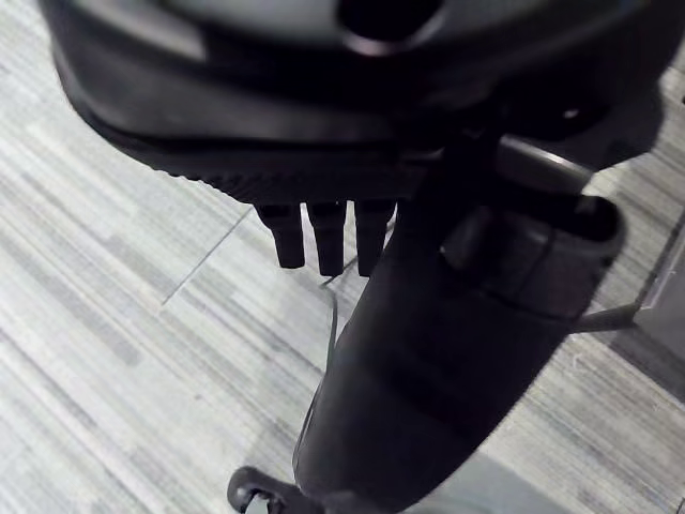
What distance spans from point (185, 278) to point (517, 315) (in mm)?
697

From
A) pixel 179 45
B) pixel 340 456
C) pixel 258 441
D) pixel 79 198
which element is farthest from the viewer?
pixel 79 198

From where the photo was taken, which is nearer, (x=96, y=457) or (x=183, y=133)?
(x=183, y=133)

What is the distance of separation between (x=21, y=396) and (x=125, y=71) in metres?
0.850

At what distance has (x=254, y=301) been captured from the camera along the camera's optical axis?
2.076 ft

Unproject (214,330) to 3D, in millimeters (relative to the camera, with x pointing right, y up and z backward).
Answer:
(-276, -116, -624)

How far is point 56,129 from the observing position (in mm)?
725

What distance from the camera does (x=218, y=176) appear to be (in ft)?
0.222

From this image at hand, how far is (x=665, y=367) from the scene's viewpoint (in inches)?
24.40

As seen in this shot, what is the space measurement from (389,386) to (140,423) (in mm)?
712

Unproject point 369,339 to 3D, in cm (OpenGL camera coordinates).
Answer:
(0.2, -1.5, -6.9)

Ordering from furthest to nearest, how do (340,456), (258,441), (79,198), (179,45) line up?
1. (79,198)
2. (258,441)
3. (340,456)
4. (179,45)

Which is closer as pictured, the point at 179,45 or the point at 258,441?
the point at 179,45

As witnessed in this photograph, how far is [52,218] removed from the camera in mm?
682

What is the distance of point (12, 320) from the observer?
0.639 metres

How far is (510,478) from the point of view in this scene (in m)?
0.581

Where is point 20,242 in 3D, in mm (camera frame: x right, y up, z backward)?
(-706, 57, -672)

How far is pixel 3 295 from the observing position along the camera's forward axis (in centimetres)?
65.0

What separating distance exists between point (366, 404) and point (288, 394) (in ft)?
1.895

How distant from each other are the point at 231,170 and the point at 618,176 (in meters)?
0.885

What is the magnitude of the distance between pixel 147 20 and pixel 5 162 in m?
1.010

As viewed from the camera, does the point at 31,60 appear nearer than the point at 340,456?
No

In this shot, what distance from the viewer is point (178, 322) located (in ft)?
2.063
